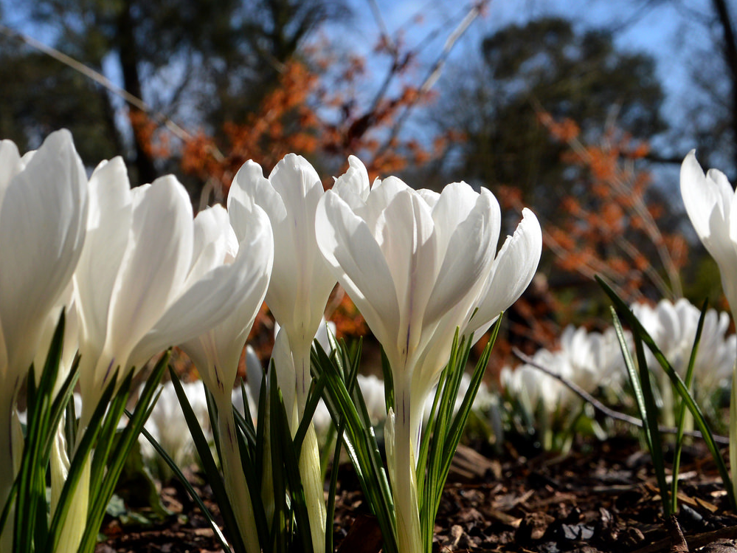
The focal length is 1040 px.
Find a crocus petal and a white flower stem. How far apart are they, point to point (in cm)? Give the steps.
Crocus petal: pixel (511, 271), depth ≈ 21.9 cm
White flower stem: pixel (4, 549), depth ≈ 19.2 cm
Gap across the image ≈ 11.3 cm
Depth gap = 21.9 - 19.2 = 2.7 cm
Straight-line distance = √(gap across the image² + depth gap²) = √(11.3² + 2.7²) = 11.6 cm
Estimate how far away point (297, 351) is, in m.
0.23
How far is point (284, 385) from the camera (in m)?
0.24
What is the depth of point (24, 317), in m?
0.18
